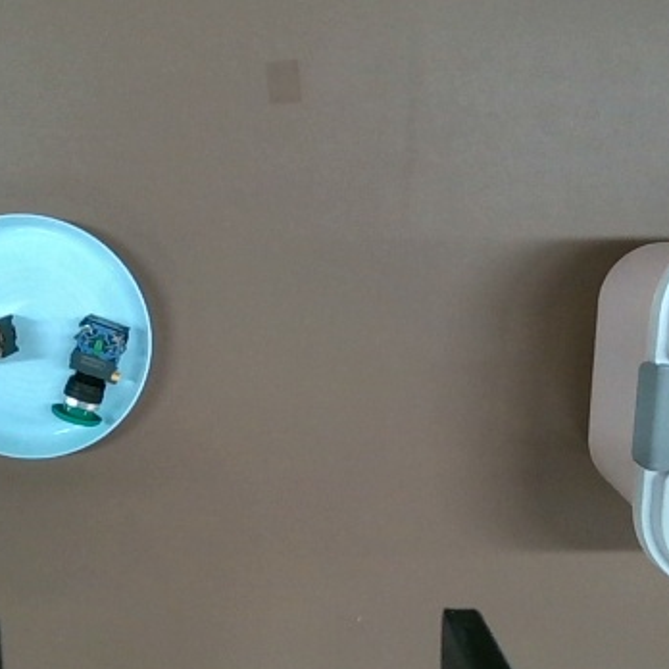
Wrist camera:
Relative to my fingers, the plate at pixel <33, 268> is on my left.
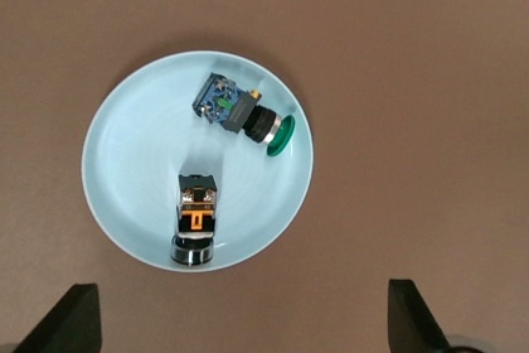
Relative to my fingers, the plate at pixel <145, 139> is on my left.
